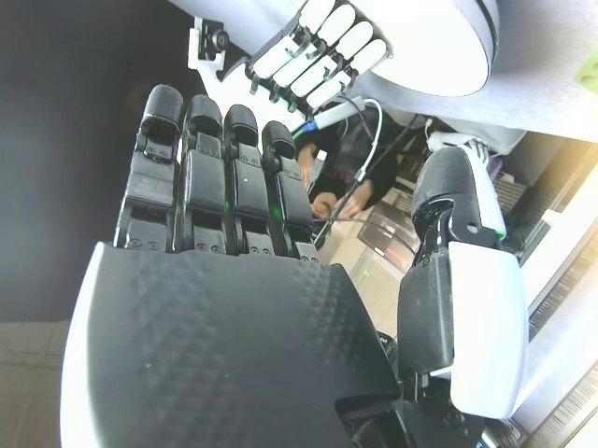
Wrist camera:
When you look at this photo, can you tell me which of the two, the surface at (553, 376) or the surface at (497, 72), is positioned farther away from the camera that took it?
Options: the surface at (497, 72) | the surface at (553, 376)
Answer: the surface at (553, 376)
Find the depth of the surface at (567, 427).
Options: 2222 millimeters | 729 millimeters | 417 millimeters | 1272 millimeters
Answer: 417 millimeters
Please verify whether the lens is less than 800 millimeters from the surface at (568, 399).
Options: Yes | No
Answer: Yes
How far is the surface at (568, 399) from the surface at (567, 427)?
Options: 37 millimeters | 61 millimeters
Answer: 37 millimeters
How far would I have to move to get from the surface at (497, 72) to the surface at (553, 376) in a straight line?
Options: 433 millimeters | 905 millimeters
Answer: 433 millimeters
